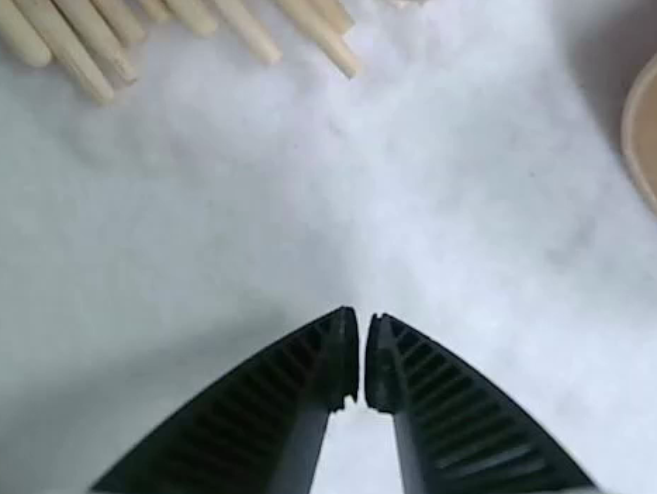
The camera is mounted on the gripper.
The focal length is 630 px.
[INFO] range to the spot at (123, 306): 130 mm.
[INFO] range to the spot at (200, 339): 131 mm.
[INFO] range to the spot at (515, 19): 144 mm.
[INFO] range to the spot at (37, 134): 126 mm.
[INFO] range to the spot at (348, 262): 137 mm.
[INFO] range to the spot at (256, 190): 134 mm.
